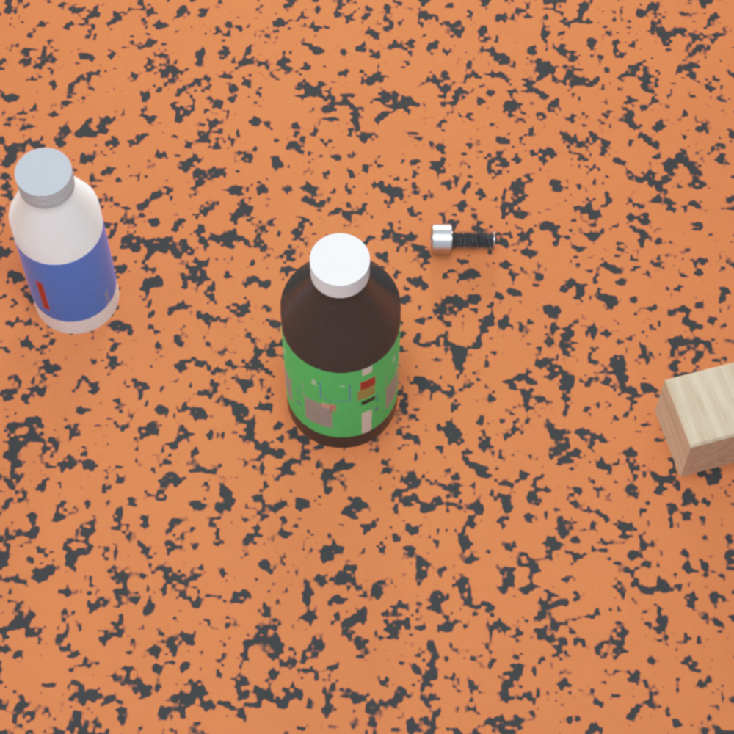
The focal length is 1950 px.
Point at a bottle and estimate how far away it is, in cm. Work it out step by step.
Pixel: (62, 244)
Endpoints: (19, 253), (104, 227)
Apparent size = sqrt((104 - 19)^2 + (253 - 227)^2) = 89 px
True size ≈ 4.8 cm
Distance = focal length * true size / apparent size = 1950 * 4.8 / 89 = 105.2 cm
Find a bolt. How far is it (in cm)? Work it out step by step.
Pixel: (453, 240)
Endpoints: (430, 239), (494, 239)
Apparent size = 494 - 430 = 64 px
True size ≈ 3.8 cm
Distance = focal length * true size / apparent size = 1950 * 3.8 / 64 = 115.8 cm
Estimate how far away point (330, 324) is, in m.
0.99
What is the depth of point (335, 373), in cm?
101.8
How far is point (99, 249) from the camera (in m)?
1.08
